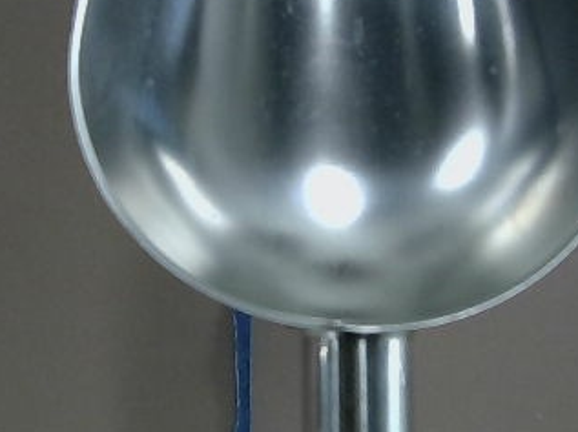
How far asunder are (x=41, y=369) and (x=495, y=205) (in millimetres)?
256

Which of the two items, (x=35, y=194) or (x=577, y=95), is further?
(x=35, y=194)

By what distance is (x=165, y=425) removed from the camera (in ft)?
1.134

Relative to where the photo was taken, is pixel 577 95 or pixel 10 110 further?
pixel 10 110

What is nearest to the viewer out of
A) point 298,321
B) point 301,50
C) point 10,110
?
point 298,321

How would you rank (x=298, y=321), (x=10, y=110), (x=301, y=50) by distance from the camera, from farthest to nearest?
(x=10, y=110), (x=301, y=50), (x=298, y=321)

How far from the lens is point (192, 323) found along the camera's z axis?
340 millimetres

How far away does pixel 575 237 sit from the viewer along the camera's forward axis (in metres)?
0.130

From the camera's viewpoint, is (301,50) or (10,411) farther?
(10,411)

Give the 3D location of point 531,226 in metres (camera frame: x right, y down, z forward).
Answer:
(0.038, 0.002, 0.131)

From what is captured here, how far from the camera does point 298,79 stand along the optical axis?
13.8cm

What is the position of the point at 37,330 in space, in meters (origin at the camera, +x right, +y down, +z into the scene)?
(-0.101, 0.046, 0.340)

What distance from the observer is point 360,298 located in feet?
0.415

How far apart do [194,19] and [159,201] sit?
32mm

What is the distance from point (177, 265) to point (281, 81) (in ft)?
0.114

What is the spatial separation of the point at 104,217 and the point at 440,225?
0.224m

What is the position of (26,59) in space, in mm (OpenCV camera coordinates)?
(-102, -61, 325)

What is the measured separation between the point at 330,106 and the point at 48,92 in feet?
0.711

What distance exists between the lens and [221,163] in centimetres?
13.5

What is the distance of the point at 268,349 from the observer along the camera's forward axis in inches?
13.41

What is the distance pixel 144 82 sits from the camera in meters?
0.136

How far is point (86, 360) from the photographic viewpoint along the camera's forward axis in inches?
13.46
